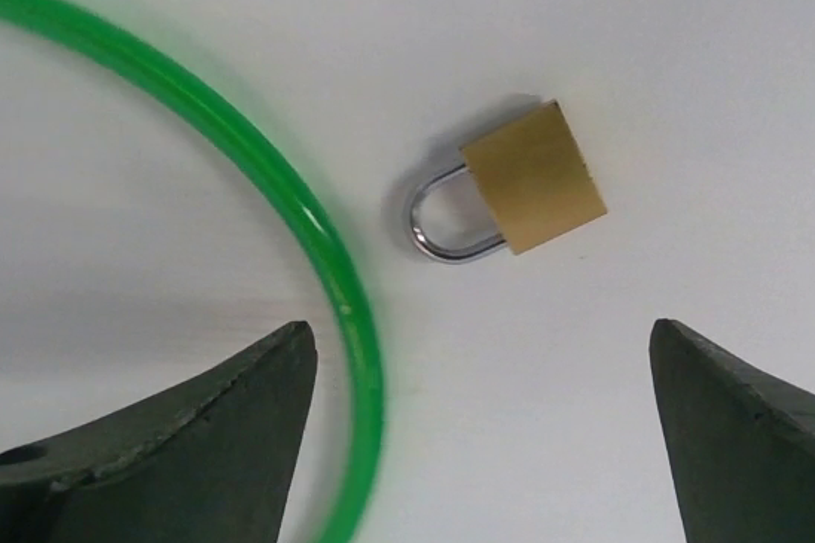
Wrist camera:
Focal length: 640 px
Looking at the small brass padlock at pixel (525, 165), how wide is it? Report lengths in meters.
I'd say 0.034 meters.
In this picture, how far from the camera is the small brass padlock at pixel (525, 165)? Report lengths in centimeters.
Close to 18.1 centimeters.
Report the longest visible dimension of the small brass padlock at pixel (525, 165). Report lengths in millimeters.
It's 58 millimeters long.
